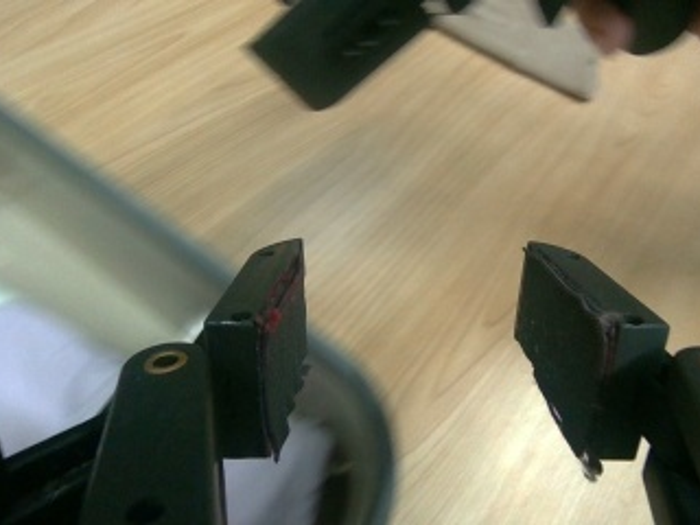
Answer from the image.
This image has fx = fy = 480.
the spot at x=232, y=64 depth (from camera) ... 0.328 meters
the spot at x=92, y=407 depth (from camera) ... 0.152 meters
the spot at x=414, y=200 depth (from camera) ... 0.285 meters
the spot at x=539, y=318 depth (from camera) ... 0.093 meters
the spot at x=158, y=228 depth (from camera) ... 0.163 meters
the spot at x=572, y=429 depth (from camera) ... 0.081 meters
